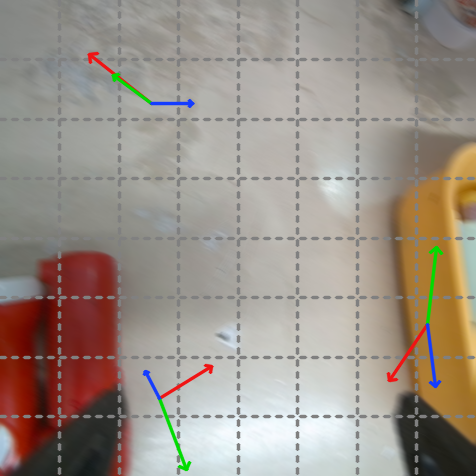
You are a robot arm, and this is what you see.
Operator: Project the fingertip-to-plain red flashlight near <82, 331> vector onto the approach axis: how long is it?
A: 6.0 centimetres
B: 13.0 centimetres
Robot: A
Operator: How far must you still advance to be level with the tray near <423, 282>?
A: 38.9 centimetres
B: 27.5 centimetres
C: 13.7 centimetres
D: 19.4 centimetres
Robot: C
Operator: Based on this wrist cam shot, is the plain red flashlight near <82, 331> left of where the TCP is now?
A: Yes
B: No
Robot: A
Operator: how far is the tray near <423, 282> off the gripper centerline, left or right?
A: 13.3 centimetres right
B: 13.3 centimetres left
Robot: A
